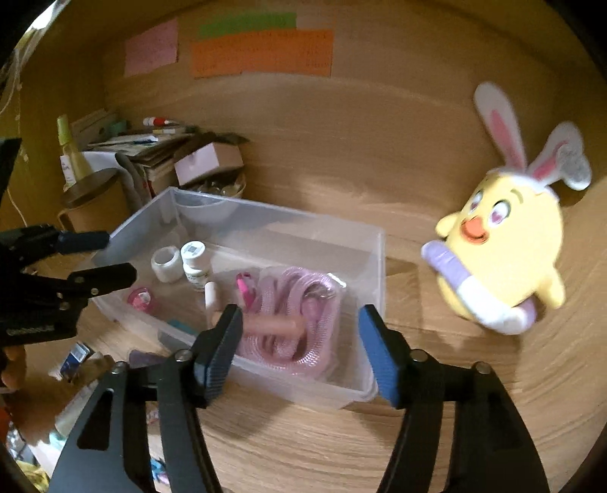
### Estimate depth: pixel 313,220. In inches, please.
approximately 9.1 in

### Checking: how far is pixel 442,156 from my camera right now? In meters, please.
approximately 0.244 m

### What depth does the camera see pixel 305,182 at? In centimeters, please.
approximately 32.6 cm

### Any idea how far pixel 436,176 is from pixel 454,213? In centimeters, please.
approximately 6.3 cm

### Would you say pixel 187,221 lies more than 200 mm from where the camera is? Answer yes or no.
yes

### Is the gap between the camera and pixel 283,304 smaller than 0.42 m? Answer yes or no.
yes

